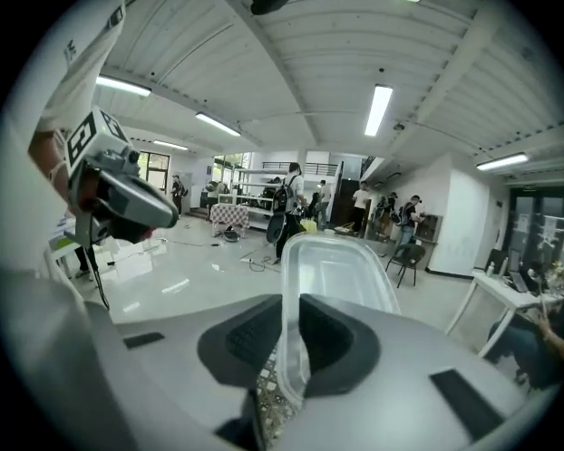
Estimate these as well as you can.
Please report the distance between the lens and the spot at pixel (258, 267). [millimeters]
2113

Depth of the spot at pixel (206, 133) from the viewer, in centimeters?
347.9

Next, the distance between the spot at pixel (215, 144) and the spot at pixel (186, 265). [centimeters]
460.6

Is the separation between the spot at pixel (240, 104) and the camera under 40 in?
No.

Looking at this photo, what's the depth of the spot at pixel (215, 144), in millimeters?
4437

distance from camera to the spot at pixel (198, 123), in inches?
111.9

